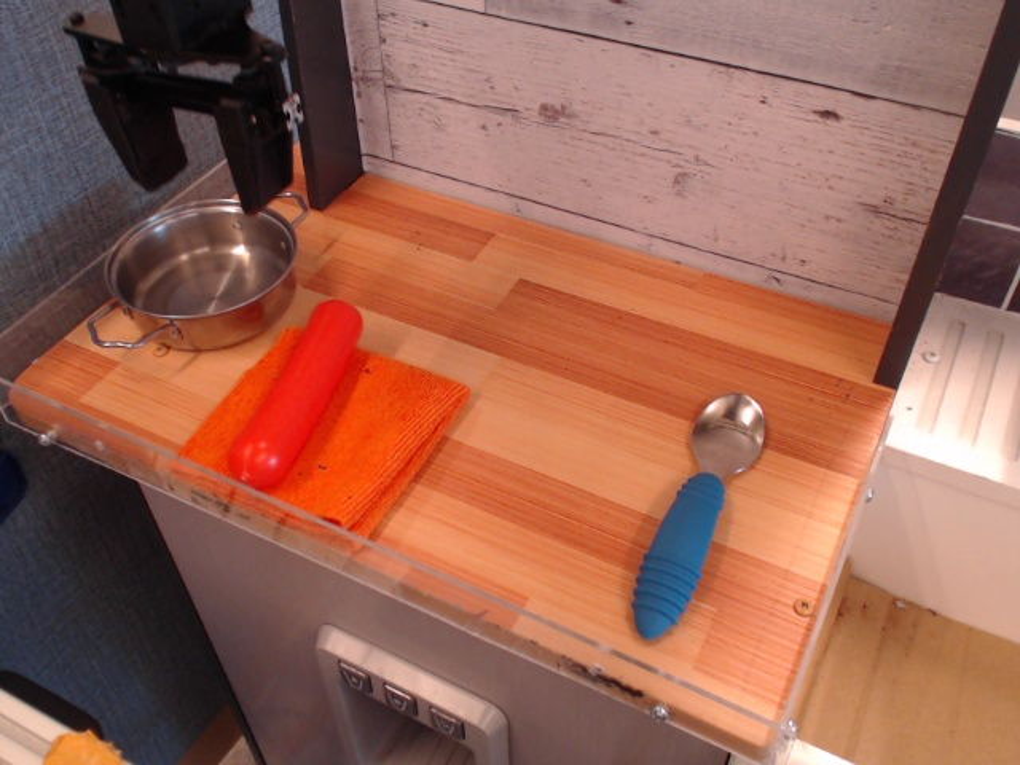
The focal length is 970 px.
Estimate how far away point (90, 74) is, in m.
0.38
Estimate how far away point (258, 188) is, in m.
0.38
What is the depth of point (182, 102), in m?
0.38
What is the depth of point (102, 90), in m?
0.38
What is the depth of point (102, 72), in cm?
38.4
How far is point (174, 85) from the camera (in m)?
0.38
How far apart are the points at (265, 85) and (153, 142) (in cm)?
7.8
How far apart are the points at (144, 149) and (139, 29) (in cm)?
6.0
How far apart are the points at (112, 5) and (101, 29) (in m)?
0.03
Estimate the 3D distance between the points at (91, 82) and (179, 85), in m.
0.04
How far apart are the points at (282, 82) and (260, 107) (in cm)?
1.6
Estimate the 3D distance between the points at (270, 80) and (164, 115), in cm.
8.0
